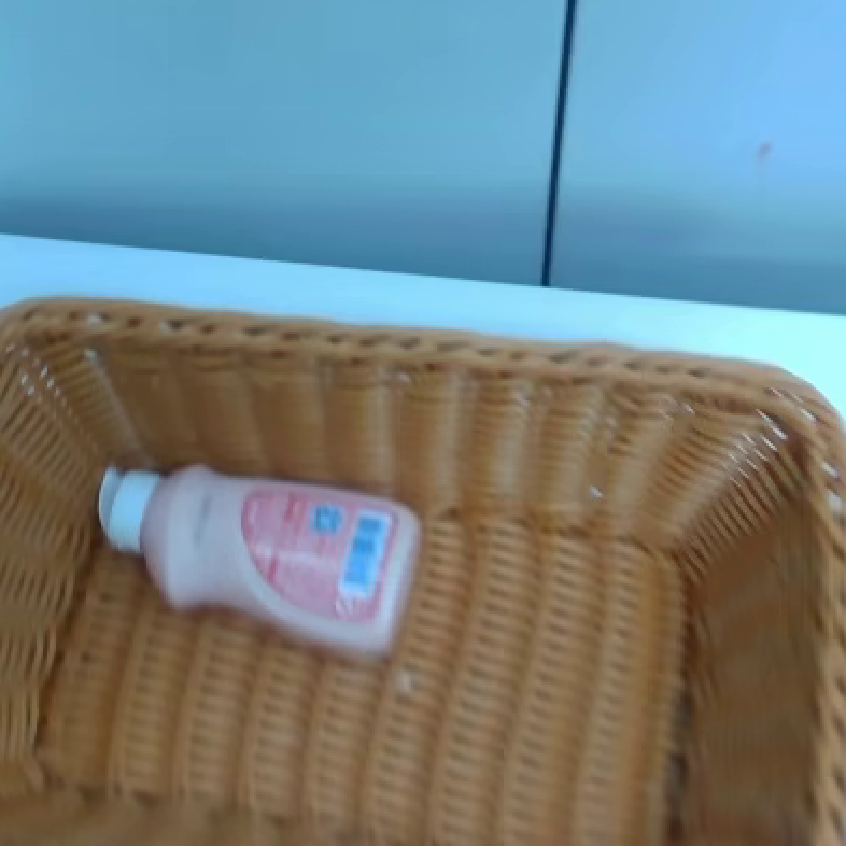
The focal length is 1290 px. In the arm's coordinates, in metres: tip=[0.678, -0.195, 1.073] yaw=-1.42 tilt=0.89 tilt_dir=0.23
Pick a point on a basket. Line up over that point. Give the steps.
Basket: pixel (621, 664)
Going straight down, the gripper lands: below the picture
Offset right in the picture ≈ 0.050 m
Offset up in the picture ≈ 0.084 m
Picture right, in the arm's axes = (cos(yaw), sin(yaw)) = (cos(-1.42), sin(-1.42)) = (0.150, -0.989)
Picture up, in the arm's axes = (-sin(yaw), cos(yaw)) = (0.989, 0.150)
Move = offset right × picture right + offset up × picture up = 0.050 × (0.150, -0.989) + 0.084 × (0.989, 0.150) = (0.091, -0.037) m
Target = tip + move = (0.678, -0.195) + (0.091, -0.037) = (0.769, -0.232) m
Distance to move = √(0.091² + (-0.037)²) = 0.098 m
Lined up before the move (within 0.02 m)? 0.098 ≥ 0.02, so no
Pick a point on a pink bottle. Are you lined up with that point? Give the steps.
Pink bottle: pixel (311, 560)
Going straight down, the gripper lands: below the picture
Offset right in the picture ≈ -0.052 m
Offset up in the picture ≈ 0.113 m
Picture right, in the arm's axes = (cos(yaw), sin(yaw)) = (cos(-1.42), sin(-1.42)) = (0.150, -0.989)
Picture up, in the arm's axes = (-sin(yaw), cos(yaw)) = (0.989, 0.150)
Move = offset right × picture right + offset up × picture up = -0.052 × (0.150, -0.989) + 0.113 × (0.989, 0.150) = (0.104, 0.068) m
Target = tip + move = (0.678, -0.195) + (0.104, 0.068) = (0.782, -0.127) m
Distance to move = √(0.104² + 0.068²) = 0.124 m
Lined up (within 0.02 m)? 0.124 ≥ 0.02, so no
